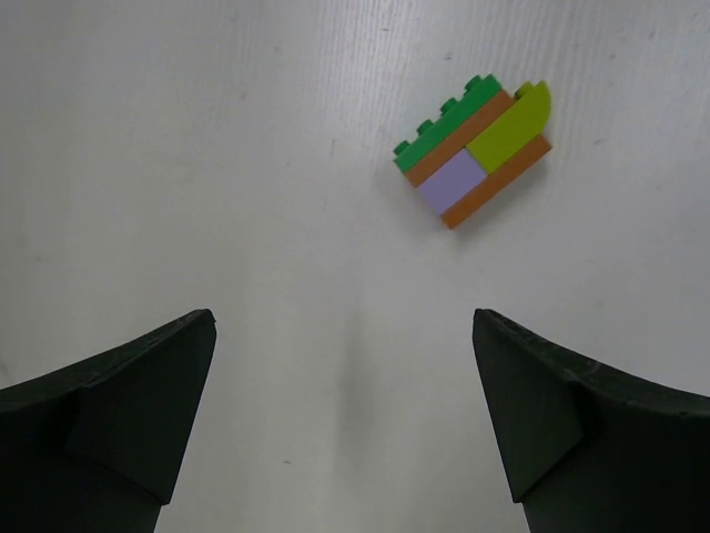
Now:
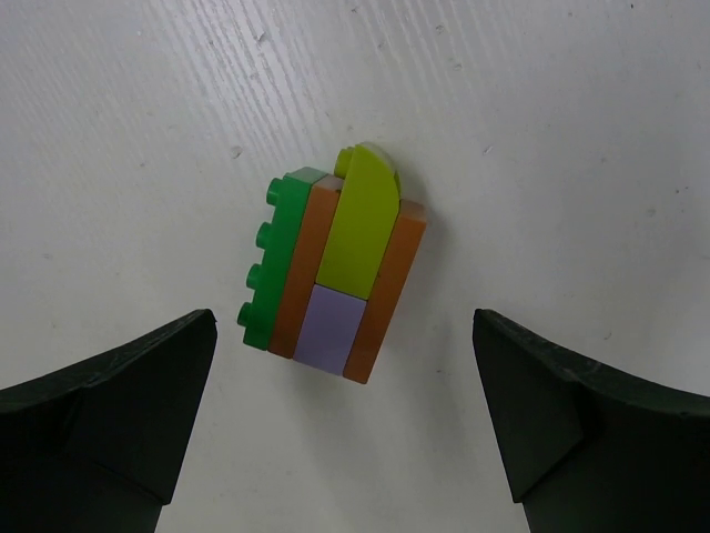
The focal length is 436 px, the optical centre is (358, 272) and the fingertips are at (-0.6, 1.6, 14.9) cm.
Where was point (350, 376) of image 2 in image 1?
[444, 219]
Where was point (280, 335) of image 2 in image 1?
[417, 170]
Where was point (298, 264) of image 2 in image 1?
[460, 132]
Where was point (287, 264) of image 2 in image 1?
[452, 130]
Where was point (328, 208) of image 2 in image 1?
[502, 107]
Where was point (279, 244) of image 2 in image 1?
[454, 115]
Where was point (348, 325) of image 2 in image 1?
[465, 185]
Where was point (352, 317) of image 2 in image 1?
[471, 181]
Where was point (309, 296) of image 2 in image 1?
[454, 154]
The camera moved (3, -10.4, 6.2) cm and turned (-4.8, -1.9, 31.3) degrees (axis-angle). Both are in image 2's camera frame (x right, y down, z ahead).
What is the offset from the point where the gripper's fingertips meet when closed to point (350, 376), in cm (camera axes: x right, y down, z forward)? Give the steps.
In image 1: (444, 219)
Lens distortion: small
With the camera's turn undone = (444, 219) rotated by (4.8, 1.9, -31.3) degrees = (409, 141)
Disparity in y = 141 − 376 = -235 px
Pixels from centre = 141 − 272 = -131 px
Depth = (focal length × move down − pixels from centre × move ahead) / disparity = (436 × (-10.4) − (-131) × 6.2) / (-235) = (-4534.4 − (-812.2)) / (-235) = -3722.2 / (-235) = 15.8 cm
Right of the camera = (x − centre x) × depth / focal length = (350 − 358) × 15.8 / 436 = -0.3 cm
Down from the camera = (y − centre y) × depth / focal length = (376 − 272) × 15.8 / 436 = 3.8 cm
Offset = (right, down, depth) − fingertips = (-0.3, 3.8, 15.8) − (-0.6, 1.6, 14.9) = (0.3, 2.2, 0.9) cm
Between the fingers? no
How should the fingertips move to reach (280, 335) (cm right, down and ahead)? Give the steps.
In image 1: (417, 170)
Lens distortion: small
With the camera's turn undone = (417, 170) rotated by (4.8, 1.9, -31.3) degrees = (359, 112)
Disparity in y = 112 − 335 = -223 px
Pixels from centre = 112 − 272 = -160 px
Depth = (focal length × move down − pixels from centre × move ahead) / disparity = (436 × (-10.4) − (-160) × 6.2) / (-223) = (-4534.4 − (-992)) / (-223) = -3542.4 / (-223) = 15.9 cm
Right of the camera = (x − centre x) × depth / focal length = (280 − 358) × 15.9 / 436 = -2.8 cm
Down from the camera = (y − centre y) × depth / focal length = (335 − 272) × 15.9 / 436 = 2.3 cm
Offset = (right, down, depth) − fingertips = (-2.8, 2.3, 15.9) − (-0.6, 1.6, 14.9) = (-2.2, 0.7, 1.0) cm
Between the fingers? maybe
